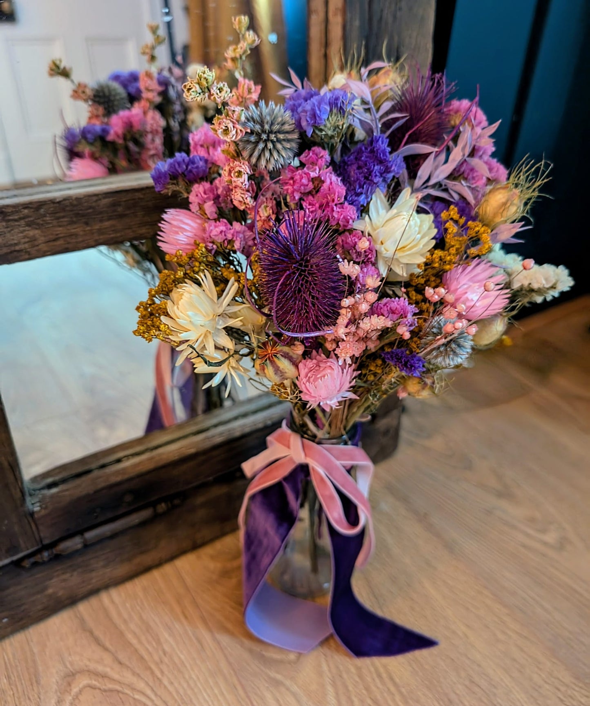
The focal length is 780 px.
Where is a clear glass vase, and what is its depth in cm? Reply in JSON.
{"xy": [306, 551], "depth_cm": 50.1}
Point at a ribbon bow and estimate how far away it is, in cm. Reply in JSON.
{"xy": [344, 539], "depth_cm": 45.2}
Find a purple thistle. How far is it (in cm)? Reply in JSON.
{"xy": [301, 275], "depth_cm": 35.0}
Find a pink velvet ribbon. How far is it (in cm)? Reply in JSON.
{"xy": [321, 479], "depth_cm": 44.5}
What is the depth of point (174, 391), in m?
0.532
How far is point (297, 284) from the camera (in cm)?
35.2
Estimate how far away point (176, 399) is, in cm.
53.1
